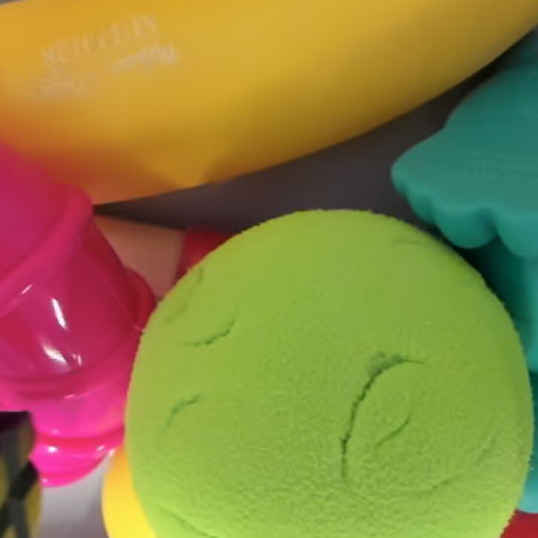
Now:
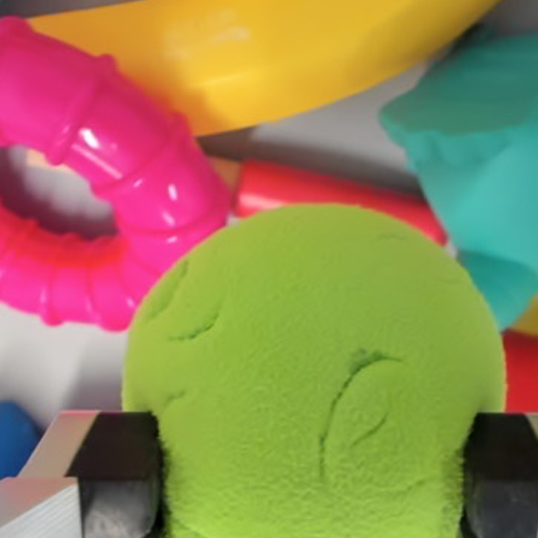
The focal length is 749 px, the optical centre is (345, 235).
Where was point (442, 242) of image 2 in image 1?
hidden
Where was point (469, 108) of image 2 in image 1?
[537, 165]
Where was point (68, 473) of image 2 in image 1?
on the gripper
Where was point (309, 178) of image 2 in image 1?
hidden
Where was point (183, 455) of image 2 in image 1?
moved
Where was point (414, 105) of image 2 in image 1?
[446, 157]
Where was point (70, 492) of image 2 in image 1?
on the gripper
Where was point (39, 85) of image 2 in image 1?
out of view
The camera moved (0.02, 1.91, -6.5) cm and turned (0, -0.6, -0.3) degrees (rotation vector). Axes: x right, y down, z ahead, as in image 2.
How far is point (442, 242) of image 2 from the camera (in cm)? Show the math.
Match in image 1: hidden, so can't triangulate
Estimated depth: about 21.8 cm
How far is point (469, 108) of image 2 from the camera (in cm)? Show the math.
Match in image 1: (537, 165)
Lens distortion: small
Without the rotation = (537, 165) rotated by (0, 0.6, 0.3) degrees = (546, 166)
Shift in x = 546 - 469 = 77 px
Pixels from centre = 546 - 345 = 201 px
Depth = (focal length * move right - pixels from centre * move ahead) / shift = (749 * 0.02 - 201 * (-6.5)) / 77 = (14.98 - (-1306.5)) / 77 = 1321.48 / 77 = 17.2 cm
